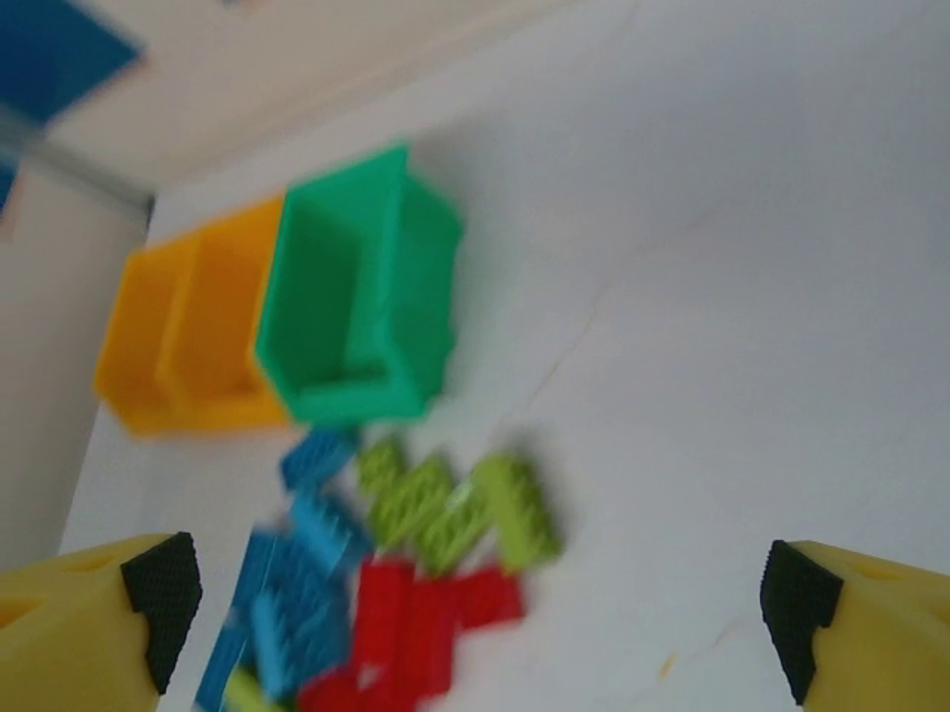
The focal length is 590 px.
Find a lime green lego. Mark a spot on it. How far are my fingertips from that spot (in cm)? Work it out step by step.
Where the fingertips would meet: pixel (480, 564), depth ≈ 9.4 cm
Lime green lego: pixel (529, 542), depth ≈ 30.6 cm
Forward = object depth - fingertip depth = 30.6 - 9.4 = 21.2 cm
Right of the fingertips ≈ 2.9 cm
Down from the fingertips ≈ 6.4 cm
Total distance = √(forward² + right² + down²) = √(21.2² + 2.9² + 6.4²) = 22.3 cm
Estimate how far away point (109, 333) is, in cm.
55.1
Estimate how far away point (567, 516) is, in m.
0.331
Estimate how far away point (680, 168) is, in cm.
35.9
